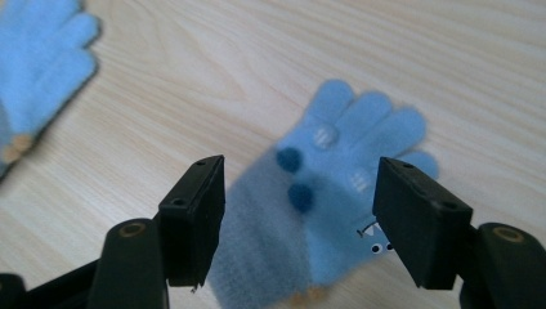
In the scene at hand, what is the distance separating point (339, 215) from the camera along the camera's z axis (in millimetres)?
134

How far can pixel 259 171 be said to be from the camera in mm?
141

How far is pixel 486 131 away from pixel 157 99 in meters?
0.182

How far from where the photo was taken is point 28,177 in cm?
17.0

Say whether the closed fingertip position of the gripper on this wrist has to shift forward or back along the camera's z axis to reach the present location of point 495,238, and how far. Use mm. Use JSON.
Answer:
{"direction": "back", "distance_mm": 51}

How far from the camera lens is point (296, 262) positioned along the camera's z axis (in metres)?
0.130

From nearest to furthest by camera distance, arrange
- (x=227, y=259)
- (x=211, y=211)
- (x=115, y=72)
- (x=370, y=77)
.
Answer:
(x=211, y=211), (x=227, y=259), (x=370, y=77), (x=115, y=72)

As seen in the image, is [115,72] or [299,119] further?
[115,72]

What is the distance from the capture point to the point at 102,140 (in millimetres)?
168

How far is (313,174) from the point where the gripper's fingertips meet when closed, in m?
0.026

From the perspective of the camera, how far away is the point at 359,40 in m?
0.160

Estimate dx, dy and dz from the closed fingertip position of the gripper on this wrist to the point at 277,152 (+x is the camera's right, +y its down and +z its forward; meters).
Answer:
(-0.006, -0.007, 0.028)

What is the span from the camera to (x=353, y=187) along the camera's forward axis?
0.441ft

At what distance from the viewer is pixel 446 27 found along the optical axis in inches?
6.12

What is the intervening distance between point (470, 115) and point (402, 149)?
4.3 cm

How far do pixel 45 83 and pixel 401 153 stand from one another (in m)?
0.210

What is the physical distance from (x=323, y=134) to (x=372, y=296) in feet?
0.271

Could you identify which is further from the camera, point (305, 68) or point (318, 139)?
point (305, 68)

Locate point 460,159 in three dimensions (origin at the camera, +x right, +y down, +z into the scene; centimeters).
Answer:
(9.6, 0.2, 14.2)

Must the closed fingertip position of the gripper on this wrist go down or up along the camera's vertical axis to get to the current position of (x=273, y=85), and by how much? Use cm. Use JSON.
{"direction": "up", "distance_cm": 4.6}

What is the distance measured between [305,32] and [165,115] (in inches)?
3.80

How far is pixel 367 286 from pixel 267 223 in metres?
0.058

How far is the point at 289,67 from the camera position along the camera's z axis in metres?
0.162

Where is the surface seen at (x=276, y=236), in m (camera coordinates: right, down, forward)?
(0.002, 0.039, 0.133)

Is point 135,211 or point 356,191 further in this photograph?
point 135,211

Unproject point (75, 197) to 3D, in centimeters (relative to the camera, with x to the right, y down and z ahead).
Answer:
(-11.6, 2.6, 16.4)

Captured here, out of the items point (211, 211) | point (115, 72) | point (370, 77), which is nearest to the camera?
point (211, 211)
